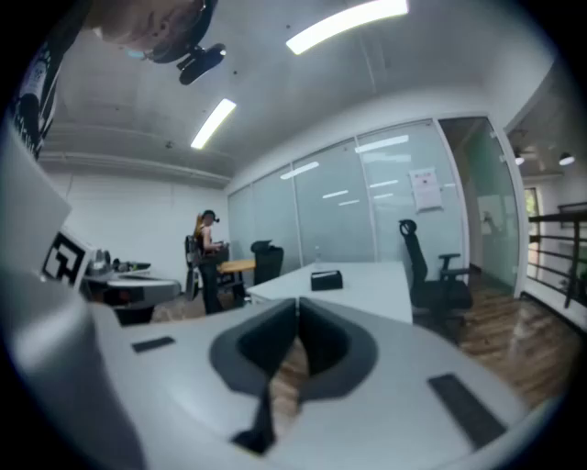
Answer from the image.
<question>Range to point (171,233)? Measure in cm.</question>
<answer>244.4 centimetres</answer>
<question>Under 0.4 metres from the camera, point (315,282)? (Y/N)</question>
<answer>N</answer>
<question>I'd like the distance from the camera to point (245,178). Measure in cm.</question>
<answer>297.2 centimetres</answer>
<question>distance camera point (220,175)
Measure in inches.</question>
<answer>119.9 inches</answer>
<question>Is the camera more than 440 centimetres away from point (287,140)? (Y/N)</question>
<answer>N</answer>
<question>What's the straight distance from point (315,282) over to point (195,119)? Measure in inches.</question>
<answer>128.2 inches</answer>
